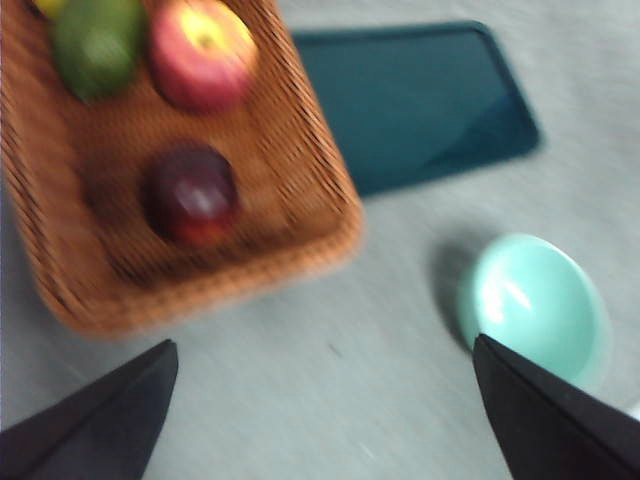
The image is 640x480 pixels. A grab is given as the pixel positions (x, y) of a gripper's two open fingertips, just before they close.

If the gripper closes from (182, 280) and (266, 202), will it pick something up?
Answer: No

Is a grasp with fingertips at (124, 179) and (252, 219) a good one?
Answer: Yes

